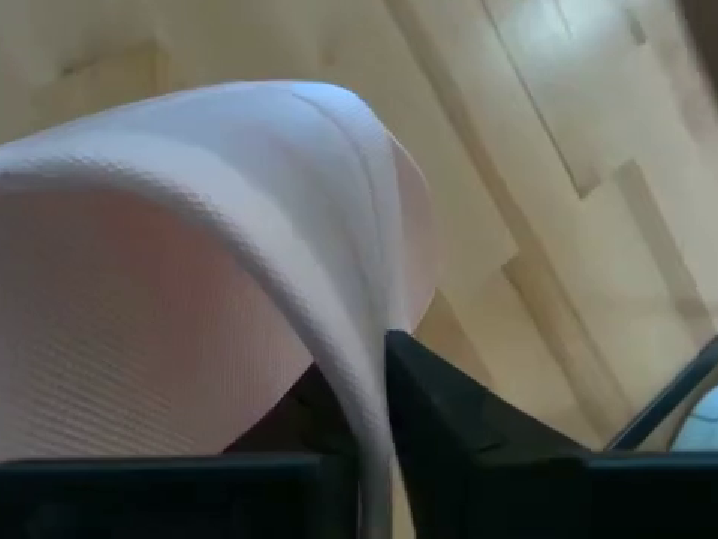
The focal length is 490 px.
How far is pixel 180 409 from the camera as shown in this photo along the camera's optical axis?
141 millimetres

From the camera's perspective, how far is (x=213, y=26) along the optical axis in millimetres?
169

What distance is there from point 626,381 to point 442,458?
0.211 meters

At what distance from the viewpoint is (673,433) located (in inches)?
9.99

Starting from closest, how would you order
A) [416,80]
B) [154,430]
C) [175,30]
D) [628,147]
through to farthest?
[154,430]
[175,30]
[416,80]
[628,147]

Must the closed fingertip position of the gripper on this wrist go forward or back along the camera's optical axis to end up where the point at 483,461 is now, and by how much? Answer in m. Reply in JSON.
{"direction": "back", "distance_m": 0.053}

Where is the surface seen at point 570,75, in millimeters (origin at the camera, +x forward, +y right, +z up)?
(235, 100, 92)

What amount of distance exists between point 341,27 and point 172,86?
0.228ft

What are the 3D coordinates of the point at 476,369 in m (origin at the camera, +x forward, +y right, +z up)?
(0.208, 0.049, -0.042)

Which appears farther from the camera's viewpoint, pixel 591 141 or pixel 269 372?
pixel 591 141

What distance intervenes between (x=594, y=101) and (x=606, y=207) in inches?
2.03

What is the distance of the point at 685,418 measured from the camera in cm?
25.8

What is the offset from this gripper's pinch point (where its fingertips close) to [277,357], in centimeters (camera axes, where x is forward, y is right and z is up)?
(3.9, -3.1, -0.8)

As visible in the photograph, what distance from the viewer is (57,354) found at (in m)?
0.121

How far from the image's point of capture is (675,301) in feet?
0.844

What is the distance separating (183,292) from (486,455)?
99mm

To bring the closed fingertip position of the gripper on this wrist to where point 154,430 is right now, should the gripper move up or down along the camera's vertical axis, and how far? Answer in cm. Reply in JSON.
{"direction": "down", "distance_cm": 2.7}

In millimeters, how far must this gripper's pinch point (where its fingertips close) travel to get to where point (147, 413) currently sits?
74

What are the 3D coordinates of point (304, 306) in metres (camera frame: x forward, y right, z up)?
(0.072, -0.008, -0.005)

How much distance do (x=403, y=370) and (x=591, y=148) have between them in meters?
0.198

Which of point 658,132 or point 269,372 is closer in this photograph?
point 269,372

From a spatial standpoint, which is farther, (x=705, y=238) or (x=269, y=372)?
(x=705, y=238)

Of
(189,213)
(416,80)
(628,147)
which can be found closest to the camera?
(189,213)

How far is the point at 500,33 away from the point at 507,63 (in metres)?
0.014

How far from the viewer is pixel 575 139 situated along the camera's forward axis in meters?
0.234

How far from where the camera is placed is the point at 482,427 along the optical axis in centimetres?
6.5

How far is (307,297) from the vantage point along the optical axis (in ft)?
0.237
